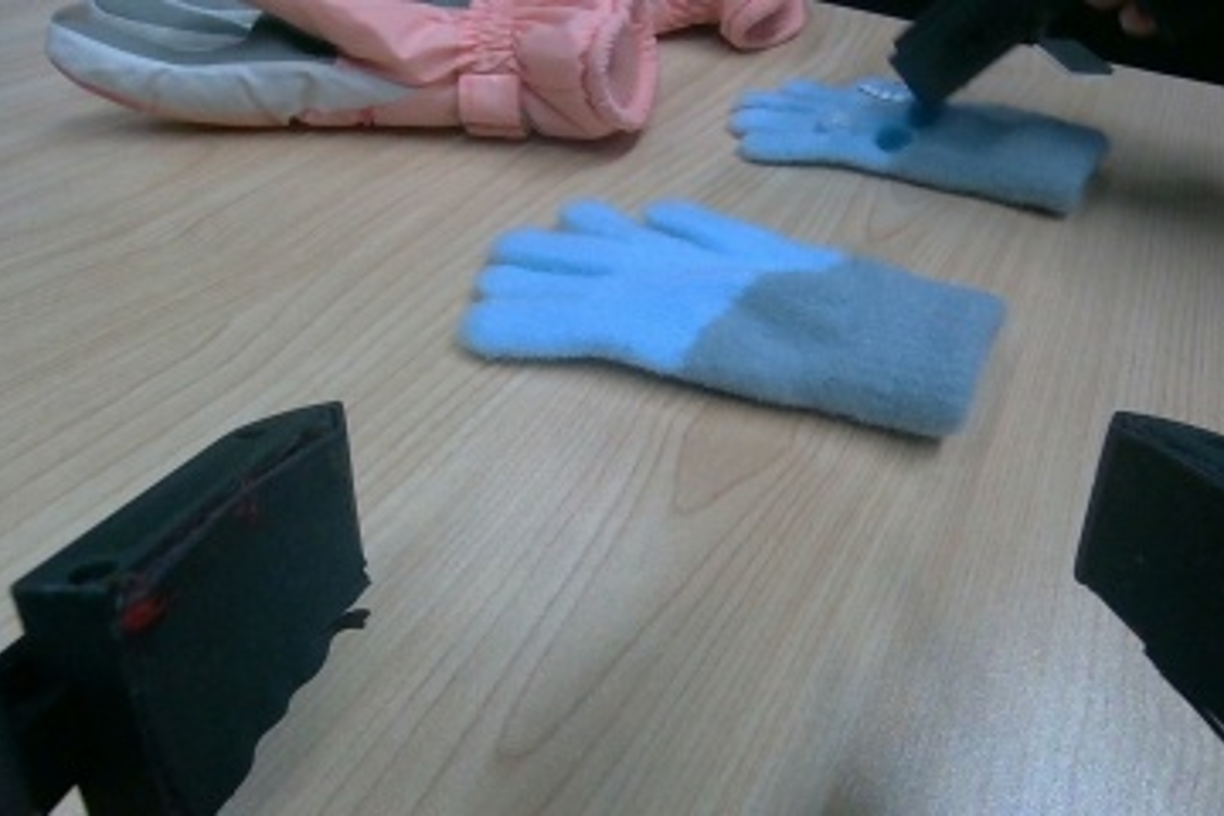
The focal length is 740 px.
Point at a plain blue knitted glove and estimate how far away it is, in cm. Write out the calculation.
Pixel: (688, 297)
Opposite edges: (490, 263), (986, 351)
Apparent size = sqrt((986 - 490)^2 + (351 - 263)^2) = 504 px
Real size: about 13.2 cm
Depth = focal length * real size / apparent size = 740 * 13.2 / 504 = 19.4 cm
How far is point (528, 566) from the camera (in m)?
0.144
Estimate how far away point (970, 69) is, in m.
0.253
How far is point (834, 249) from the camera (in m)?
0.232
